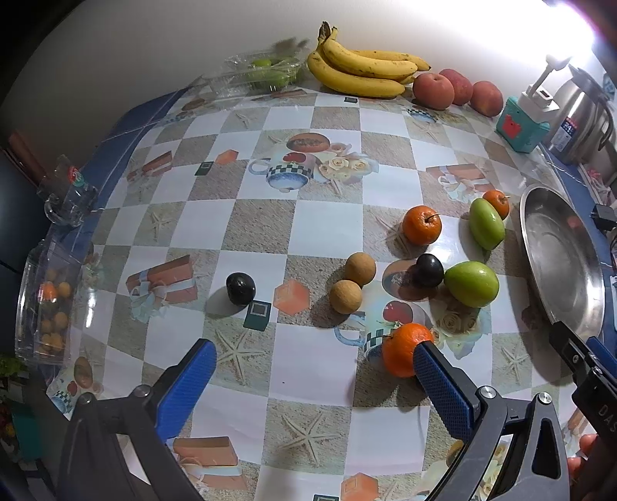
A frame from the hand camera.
Measured from the camera, the point at (382,410) is 157 millimetres away.
Relative to the camera, the point at (420,130) sits at a depth of 265 millimetres.
Checking the point at (346,332) against the point at (219,233), the one with less depth is the point at (346,332).
